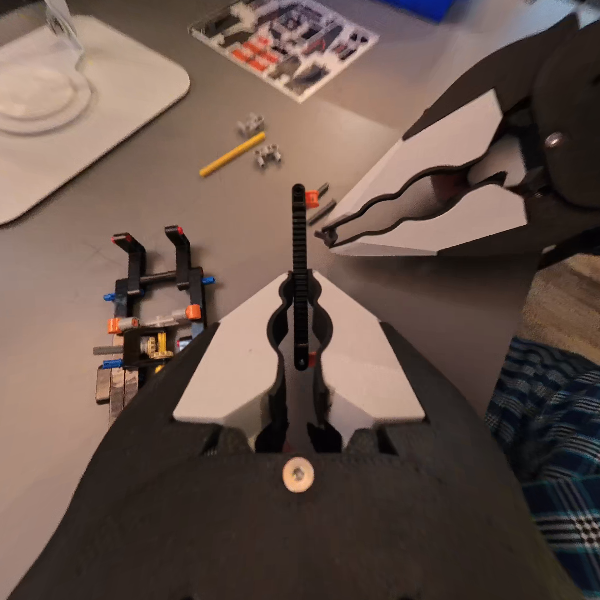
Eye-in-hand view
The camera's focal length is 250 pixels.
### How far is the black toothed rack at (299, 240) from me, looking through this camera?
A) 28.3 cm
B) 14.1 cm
B) 14.1 cm

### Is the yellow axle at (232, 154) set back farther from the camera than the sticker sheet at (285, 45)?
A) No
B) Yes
A) No

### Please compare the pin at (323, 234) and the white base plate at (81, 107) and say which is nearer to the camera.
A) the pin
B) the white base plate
A) the pin

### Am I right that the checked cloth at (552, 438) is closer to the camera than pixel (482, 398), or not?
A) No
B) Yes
B) Yes

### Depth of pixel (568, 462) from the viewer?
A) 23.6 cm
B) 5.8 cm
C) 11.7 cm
C) 11.7 cm

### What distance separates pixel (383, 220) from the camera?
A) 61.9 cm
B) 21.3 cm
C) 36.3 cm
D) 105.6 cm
B) 21.3 cm

